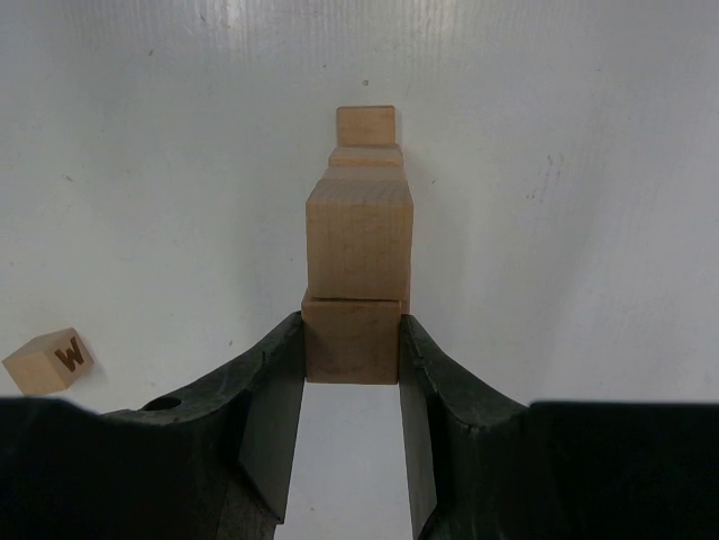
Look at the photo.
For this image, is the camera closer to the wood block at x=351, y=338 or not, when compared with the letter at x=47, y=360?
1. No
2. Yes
2.

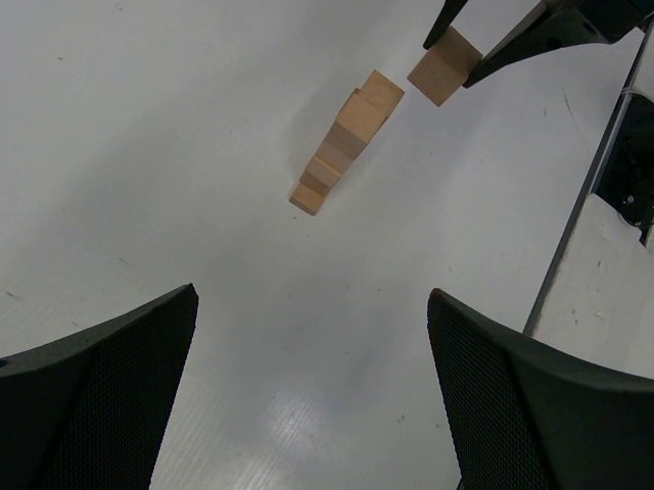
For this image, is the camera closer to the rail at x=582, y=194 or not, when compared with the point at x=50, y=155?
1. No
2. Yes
1.

